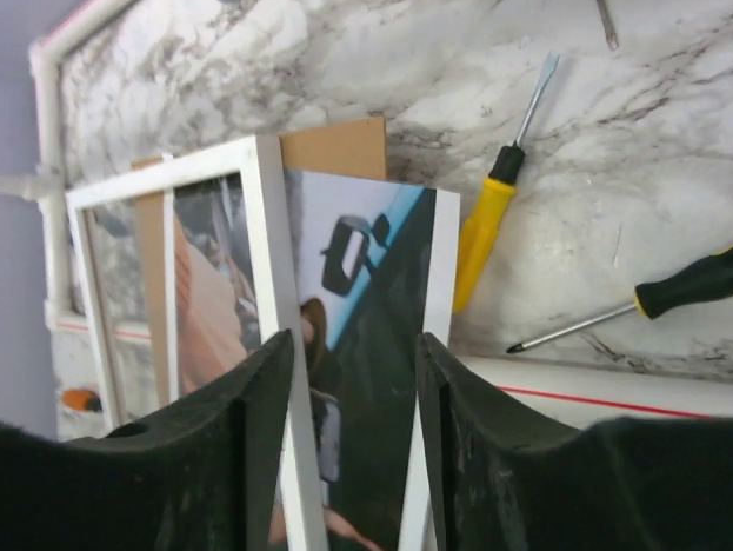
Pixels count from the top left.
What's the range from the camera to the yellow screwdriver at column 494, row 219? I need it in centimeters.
25.3 cm
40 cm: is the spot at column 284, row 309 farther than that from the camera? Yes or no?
no
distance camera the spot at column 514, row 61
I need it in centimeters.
25.3 cm
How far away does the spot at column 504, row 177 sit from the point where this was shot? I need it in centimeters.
24.4 cm
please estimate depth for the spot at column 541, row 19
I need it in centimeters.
24.2 cm
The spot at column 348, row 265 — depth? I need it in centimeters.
28.6 cm
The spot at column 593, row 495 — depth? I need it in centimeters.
3.9 cm
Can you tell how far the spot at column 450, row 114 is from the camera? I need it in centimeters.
27.9 cm
